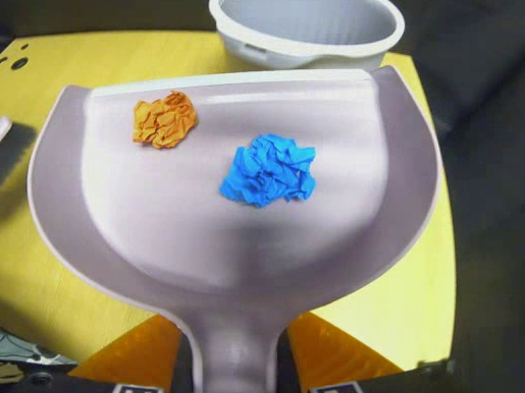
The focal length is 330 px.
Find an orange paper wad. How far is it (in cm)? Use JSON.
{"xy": [164, 116], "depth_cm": 19.6}
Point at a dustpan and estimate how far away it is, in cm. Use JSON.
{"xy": [222, 264], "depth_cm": 16.1}
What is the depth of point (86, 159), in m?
0.199
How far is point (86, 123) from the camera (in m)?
0.210
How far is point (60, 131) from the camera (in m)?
0.186
